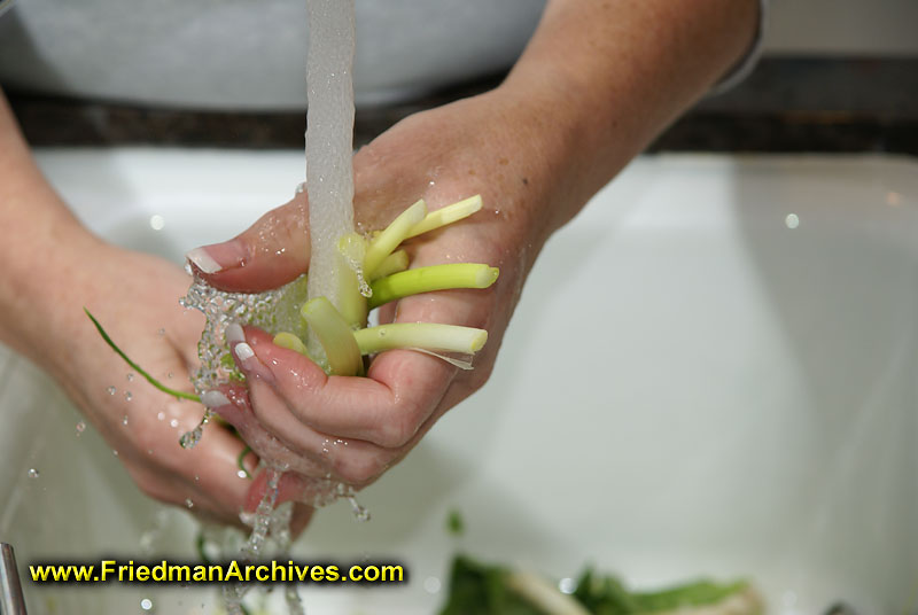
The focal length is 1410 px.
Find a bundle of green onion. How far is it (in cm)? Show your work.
Position in the image: (384, 289)
Endpoints: (309, 356), (481, 204)
Apparent size = √((481 - 309)² + (356 - 204)²) = 230 px
True size ≈ 7.6 cm
Depth = focal length × true size / apparent size = 1410 × 7.6 / 230 = 46.6 cm
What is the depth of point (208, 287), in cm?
45.9
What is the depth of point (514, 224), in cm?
50.8
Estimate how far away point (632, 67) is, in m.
0.598
